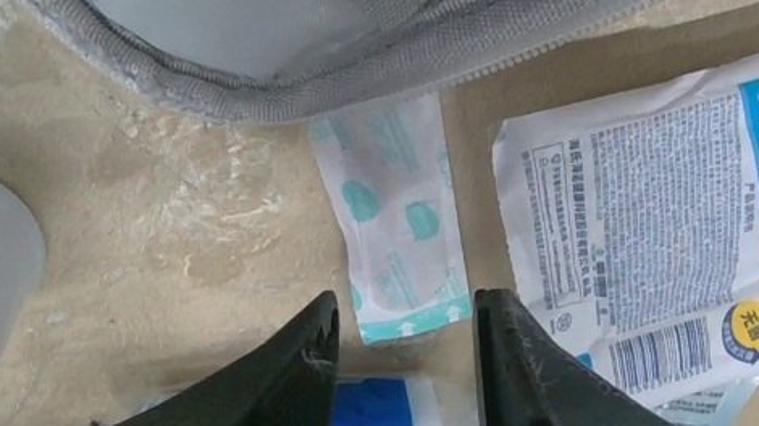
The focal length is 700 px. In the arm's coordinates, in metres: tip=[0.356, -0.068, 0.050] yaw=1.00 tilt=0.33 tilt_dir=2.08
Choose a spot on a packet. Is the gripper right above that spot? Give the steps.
Packet: at (704, 189)
Going straight down, the gripper lands at: (403, 214)
Offset right in the picture ≈ 0.070 m
Offset up in the picture ≈ 0.013 m
Picture right, in the arm's axes = (cos(yaw), sin(yaw)) = (cos(1.00), sin(1.00)) = (0.540, 0.841)
Picture up, in the arm's axes = (-sin(yaw), cos(yaw)) = (-0.841, 0.540)
Move = offset right · picture right + offset up · picture up = 0.070 · (0.540, 0.841) + 0.013 · (-0.841, 0.540) = (0.027, 0.066) m
Target = tip + move = (0.356, -0.068) + (0.027, 0.066) = (0.383, -0.002) m
Length of the move = √(0.027² + 0.066²) = 0.071 m
Lined up (within 0.02 m)? 0.071 ≥ 0.02, so no
